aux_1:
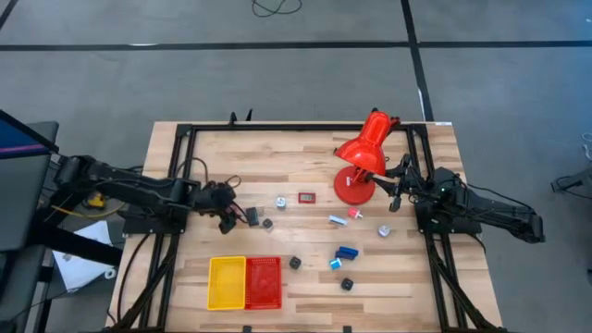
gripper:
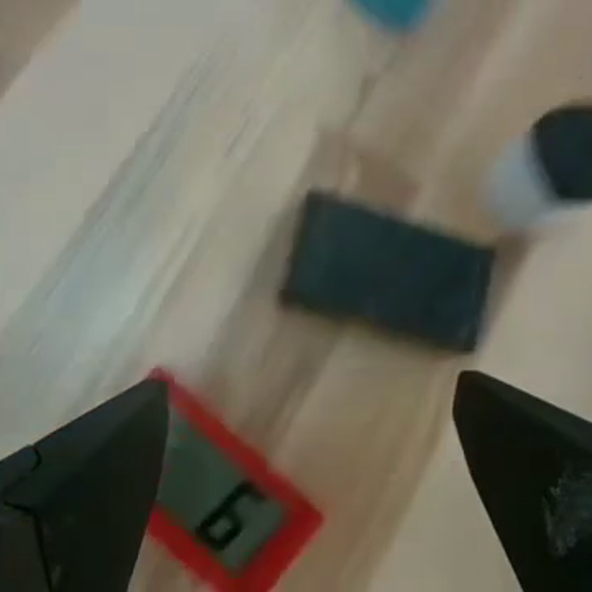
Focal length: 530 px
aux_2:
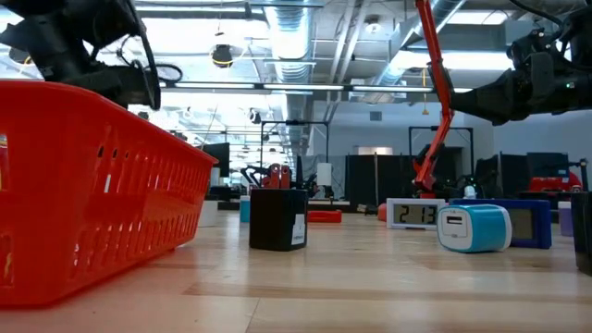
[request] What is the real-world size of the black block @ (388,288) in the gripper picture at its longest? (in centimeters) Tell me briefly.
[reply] Approximately 6.1 centimetres.
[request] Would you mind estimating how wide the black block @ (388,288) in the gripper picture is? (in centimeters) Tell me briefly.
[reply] About 3.5 centimetres across.
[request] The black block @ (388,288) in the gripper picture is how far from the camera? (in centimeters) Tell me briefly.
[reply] About 15.8 centimetres from the camera.
